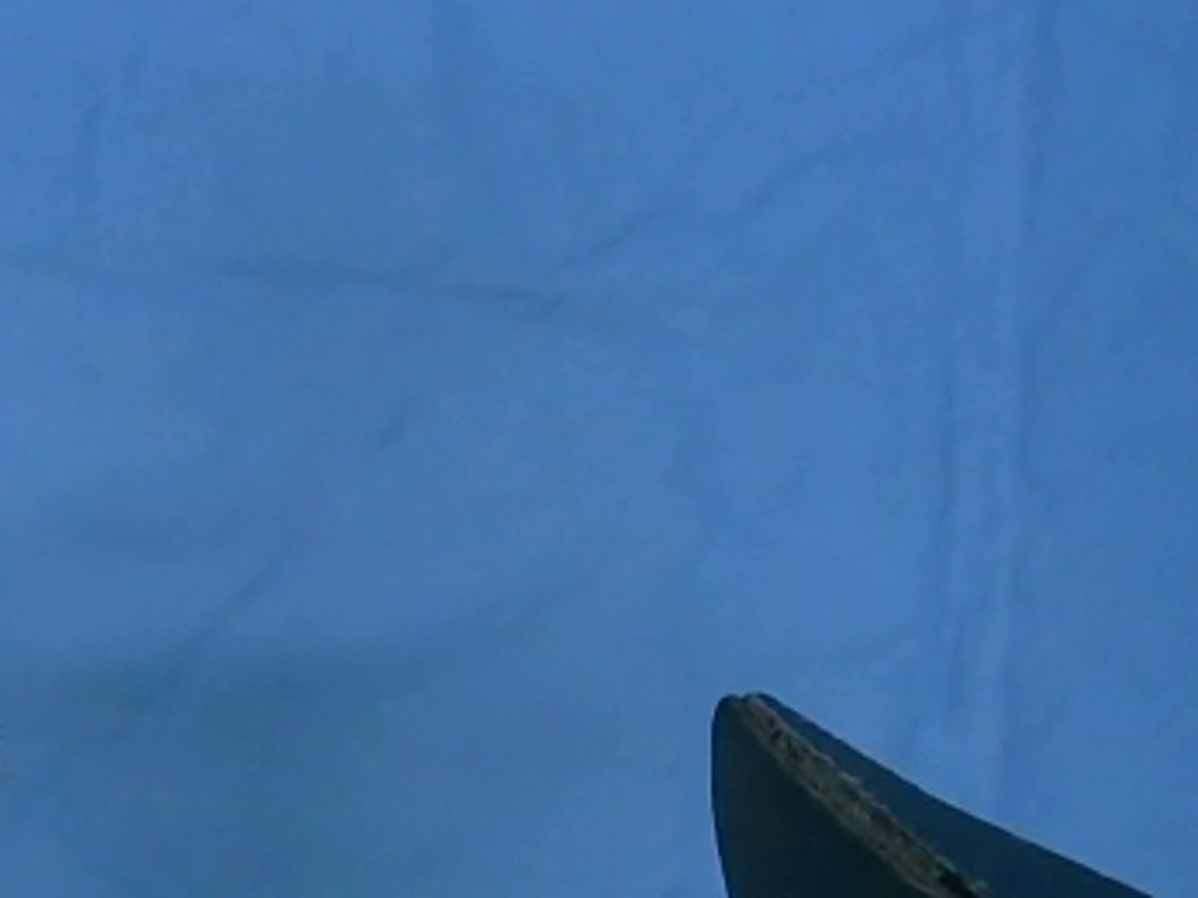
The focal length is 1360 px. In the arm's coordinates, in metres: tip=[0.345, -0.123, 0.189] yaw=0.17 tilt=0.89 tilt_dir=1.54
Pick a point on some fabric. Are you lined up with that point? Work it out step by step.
Fabric: pixel (388, 260)
Where the gripper would land if it went straight down: (209, 619)
Error right in the image ≈ 0.041 m
Error up in the image ≈ 0.084 m
Image right, in the arm's axes = (cos(yaw), sin(yaw)) = (cos(0.17), sin(0.17)) = (0.986, 0.169)
Image up, in the arm's axes = (-sin(yaw), cos(yaw)) = (-0.169, 0.986)
Move = error right × image right + error up × image up = 0.041 × (0.986, 0.169) + 0.084 × (-0.169, 0.986) = (0.026, 0.090) m
Target = tip + move = (0.345, -0.123) + (0.026, 0.090) = (0.371, -0.033) m
Length of the move = √(0.026² + 0.090²) = 0.094 m
Lined up (within 0.02 m)? 0.094 ≥ 0.02, so no
